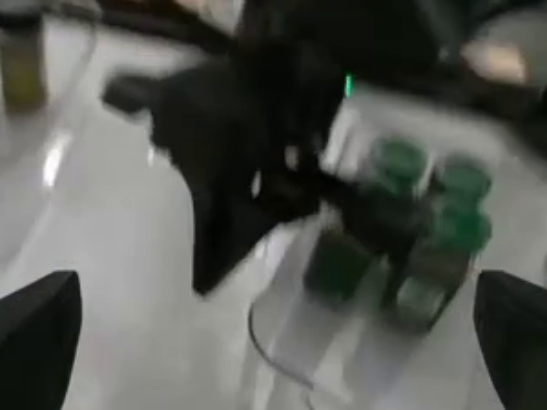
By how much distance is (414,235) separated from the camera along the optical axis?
26.4cm

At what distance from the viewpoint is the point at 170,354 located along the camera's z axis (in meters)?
0.417

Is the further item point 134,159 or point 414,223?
point 134,159

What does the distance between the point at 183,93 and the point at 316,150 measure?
0.267 feet

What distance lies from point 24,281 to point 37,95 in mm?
211

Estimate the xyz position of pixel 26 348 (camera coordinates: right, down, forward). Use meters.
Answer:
(-0.035, 0.020, 0.080)

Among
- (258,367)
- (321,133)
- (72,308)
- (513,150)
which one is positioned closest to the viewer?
(72,308)

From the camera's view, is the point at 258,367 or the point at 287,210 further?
the point at 258,367

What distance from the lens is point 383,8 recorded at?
0.702ft

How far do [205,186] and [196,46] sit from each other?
45.1 cm

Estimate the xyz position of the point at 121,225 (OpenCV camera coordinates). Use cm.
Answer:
(-12.9, 1.7, 49.2)

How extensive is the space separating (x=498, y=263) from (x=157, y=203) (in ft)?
1.025

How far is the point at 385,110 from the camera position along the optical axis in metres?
0.693

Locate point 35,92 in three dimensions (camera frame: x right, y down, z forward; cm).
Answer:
(-23.0, -10.9, 55.3)

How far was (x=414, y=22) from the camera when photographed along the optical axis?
0.217m

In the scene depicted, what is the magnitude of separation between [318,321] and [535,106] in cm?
42.8

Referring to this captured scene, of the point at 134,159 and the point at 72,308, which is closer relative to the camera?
the point at 72,308

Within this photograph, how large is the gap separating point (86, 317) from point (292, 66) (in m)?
0.268

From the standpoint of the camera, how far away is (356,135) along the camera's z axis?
647mm

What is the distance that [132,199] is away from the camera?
0.515 metres

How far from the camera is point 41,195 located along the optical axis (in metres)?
0.497

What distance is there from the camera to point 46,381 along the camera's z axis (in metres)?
0.088

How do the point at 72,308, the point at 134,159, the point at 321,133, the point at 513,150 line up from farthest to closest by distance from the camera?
the point at 513,150, the point at 134,159, the point at 321,133, the point at 72,308
